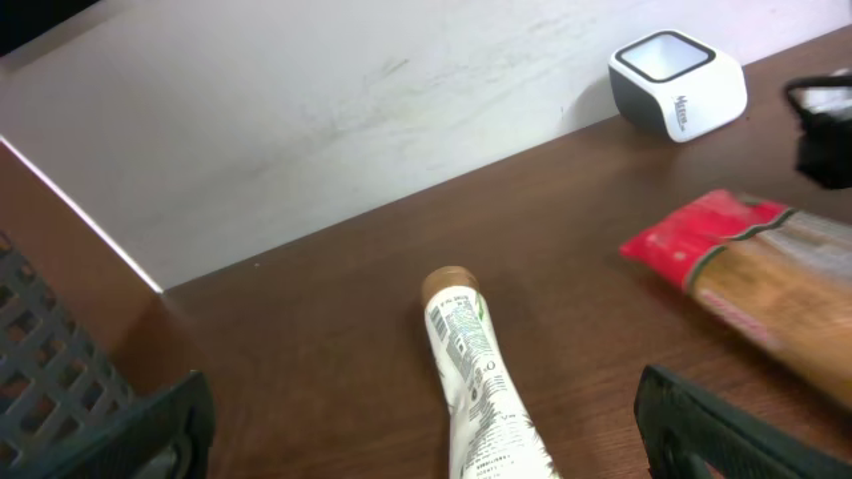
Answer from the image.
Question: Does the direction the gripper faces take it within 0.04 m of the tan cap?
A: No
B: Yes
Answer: A

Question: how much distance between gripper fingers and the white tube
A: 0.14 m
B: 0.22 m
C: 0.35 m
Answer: A

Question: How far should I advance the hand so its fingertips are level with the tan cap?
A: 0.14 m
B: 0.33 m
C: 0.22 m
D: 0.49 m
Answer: C

